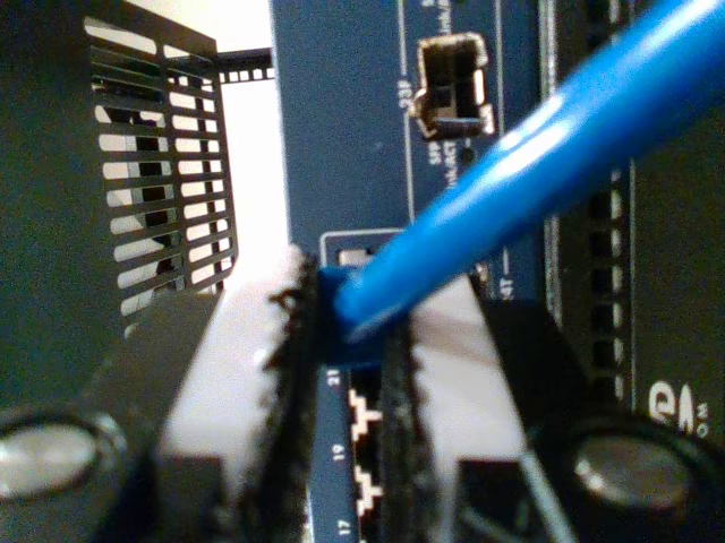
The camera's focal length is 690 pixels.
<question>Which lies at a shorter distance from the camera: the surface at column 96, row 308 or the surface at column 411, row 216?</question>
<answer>the surface at column 411, row 216</answer>
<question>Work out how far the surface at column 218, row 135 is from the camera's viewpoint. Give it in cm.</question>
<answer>55.2 centimetres</answer>
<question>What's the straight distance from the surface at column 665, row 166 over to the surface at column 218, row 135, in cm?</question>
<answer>48.5 centimetres</answer>
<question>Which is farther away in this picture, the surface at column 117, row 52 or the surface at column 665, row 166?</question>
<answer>the surface at column 117, row 52</answer>
